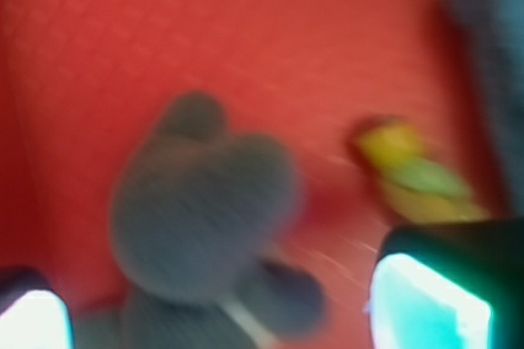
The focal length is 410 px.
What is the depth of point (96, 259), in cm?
10.6
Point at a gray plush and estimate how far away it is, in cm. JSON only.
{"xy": [206, 196], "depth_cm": 6.7}
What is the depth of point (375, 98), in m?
0.104
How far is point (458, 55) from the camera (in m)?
0.103
